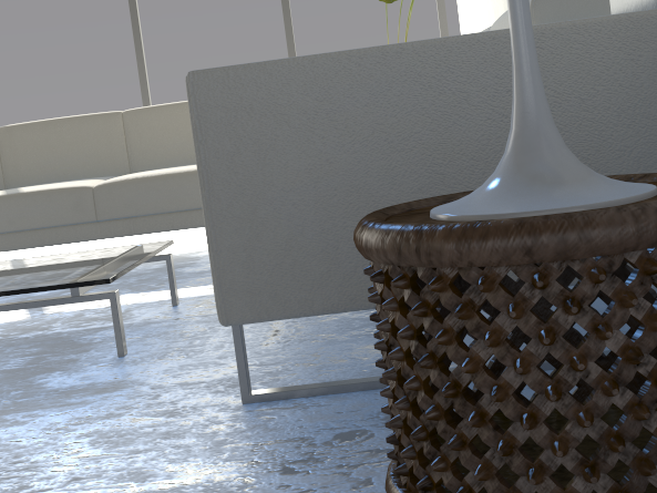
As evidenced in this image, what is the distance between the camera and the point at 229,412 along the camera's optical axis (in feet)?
5.63

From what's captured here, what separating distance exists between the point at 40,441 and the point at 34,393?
0.37 m

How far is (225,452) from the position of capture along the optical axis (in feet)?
4.94

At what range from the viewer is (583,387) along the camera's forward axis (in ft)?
4.56

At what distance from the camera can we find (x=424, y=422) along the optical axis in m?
1.09

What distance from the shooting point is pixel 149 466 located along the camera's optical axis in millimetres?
1483

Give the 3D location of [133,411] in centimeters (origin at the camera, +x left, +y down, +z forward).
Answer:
(36, 30, 180)

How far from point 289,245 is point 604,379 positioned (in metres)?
0.77

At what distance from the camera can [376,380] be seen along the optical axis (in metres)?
1.74

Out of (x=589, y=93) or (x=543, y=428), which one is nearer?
(x=543, y=428)

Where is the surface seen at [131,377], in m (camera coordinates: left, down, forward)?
(0.41, 0.27, 2.08)

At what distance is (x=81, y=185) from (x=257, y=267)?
2.22 metres

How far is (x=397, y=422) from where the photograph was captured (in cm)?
115

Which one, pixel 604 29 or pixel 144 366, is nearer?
pixel 604 29

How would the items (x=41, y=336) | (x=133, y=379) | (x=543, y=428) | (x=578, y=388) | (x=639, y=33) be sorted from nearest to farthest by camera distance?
(x=543, y=428), (x=578, y=388), (x=639, y=33), (x=133, y=379), (x=41, y=336)

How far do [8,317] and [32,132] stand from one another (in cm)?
141

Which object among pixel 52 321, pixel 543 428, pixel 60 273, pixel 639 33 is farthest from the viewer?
pixel 52 321

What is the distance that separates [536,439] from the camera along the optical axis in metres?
1.00

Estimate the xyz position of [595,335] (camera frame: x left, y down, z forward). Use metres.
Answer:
(-0.26, 0.09, 0.98)

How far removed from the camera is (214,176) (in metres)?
1.65

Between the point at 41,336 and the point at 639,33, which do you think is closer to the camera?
the point at 639,33

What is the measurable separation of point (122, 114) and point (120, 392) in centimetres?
251

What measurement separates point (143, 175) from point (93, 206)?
0.22 meters
